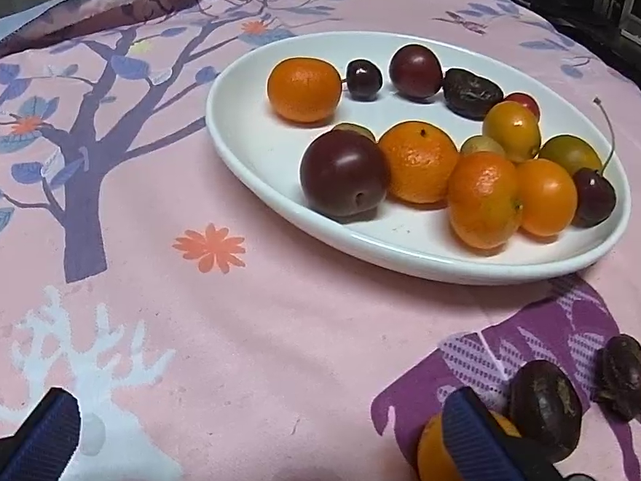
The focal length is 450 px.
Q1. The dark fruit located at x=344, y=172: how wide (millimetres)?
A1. Roughly 40 millimetres.

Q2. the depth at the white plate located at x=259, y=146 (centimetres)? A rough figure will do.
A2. The camera is 25 centimetres from the white plate located at x=259, y=146.

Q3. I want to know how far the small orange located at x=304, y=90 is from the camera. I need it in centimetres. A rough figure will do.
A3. Estimated at 25 centimetres.

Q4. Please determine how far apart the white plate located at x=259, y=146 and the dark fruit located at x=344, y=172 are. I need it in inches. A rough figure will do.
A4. I get 3 inches.

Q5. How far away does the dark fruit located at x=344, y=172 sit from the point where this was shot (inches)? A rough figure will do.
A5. Around 7 inches.

